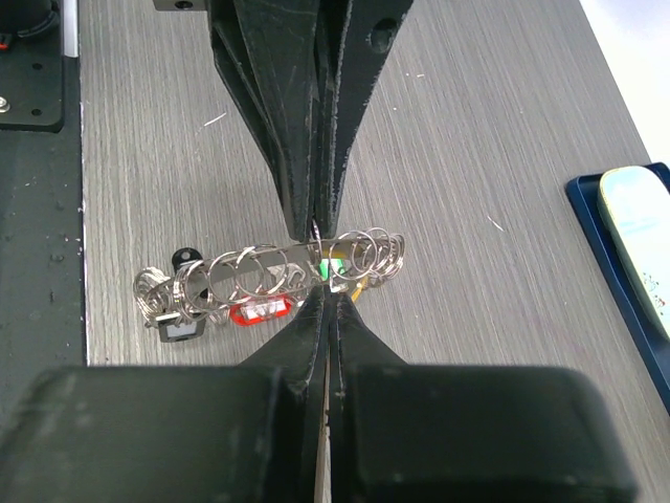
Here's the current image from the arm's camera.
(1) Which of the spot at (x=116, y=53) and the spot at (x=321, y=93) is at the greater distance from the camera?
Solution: spot at (x=116, y=53)
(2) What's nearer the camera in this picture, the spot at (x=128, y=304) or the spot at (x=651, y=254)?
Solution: spot at (x=128, y=304)
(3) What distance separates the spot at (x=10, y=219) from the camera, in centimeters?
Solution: 26.8
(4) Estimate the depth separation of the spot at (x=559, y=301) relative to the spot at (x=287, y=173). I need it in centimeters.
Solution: 28.6
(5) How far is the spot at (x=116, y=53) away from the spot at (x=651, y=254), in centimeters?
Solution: 60.3
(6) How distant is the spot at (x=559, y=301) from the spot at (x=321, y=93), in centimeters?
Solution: 39.8
